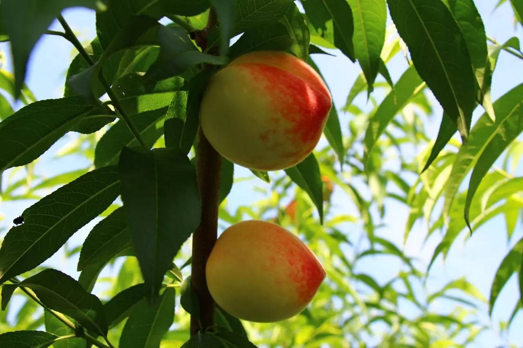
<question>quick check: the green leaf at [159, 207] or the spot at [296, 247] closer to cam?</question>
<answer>the green leaf at [159, 207]</answer>
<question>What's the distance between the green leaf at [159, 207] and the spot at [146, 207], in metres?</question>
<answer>0.007 m</answer>
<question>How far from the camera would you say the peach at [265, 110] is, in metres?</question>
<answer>0.461 m</answer>
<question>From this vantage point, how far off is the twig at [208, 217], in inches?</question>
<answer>20.6 in</answer>
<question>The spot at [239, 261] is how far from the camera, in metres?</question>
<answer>0.507 m</answer>
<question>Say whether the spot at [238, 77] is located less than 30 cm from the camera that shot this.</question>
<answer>nope</answer>
